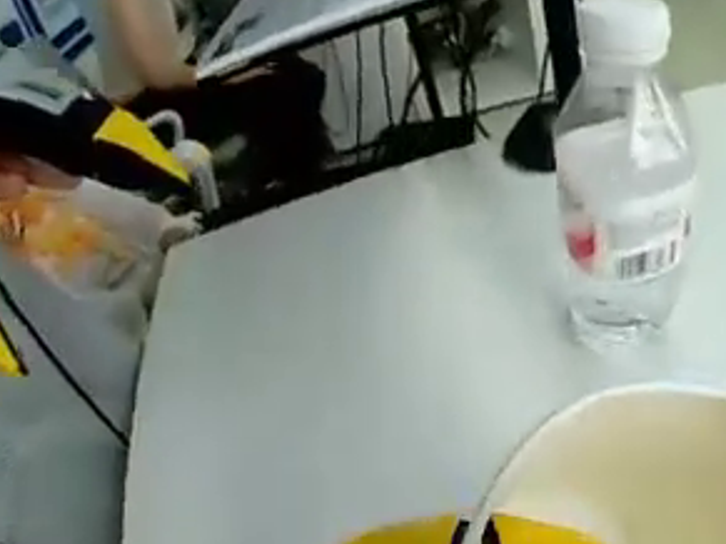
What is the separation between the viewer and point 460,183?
393 mm

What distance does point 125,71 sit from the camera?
4.022 feet

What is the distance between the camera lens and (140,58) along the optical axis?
3.903 ft

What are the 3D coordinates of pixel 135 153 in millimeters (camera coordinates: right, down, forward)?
(-93, -46, 196)

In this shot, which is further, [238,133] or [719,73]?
[719,73]

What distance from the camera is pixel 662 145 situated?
6.47 inches

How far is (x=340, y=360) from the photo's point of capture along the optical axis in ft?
1.018

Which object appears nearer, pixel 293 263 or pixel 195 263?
pixel 293 263

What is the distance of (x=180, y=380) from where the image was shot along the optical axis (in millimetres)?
342

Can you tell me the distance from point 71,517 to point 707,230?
456 millimetres

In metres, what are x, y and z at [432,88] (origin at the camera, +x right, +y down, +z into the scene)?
(0.195, -0.546, 1.492)

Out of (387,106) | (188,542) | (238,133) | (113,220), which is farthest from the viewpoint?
(387,106)

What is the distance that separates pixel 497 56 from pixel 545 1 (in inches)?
71.14

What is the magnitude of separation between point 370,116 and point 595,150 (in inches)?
61.64

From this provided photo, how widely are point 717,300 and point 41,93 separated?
1.191ft

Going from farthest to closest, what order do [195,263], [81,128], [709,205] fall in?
[195,263] → [709,205] → [81,128]

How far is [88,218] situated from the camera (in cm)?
74.8

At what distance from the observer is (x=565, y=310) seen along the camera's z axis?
28.3 cm

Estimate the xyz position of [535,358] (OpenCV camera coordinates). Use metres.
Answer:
(0.091, 0.047, 0.268)

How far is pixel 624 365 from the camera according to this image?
9.66 inches

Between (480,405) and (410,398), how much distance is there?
0.038m

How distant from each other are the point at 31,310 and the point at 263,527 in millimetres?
217

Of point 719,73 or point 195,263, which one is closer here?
point 195,263
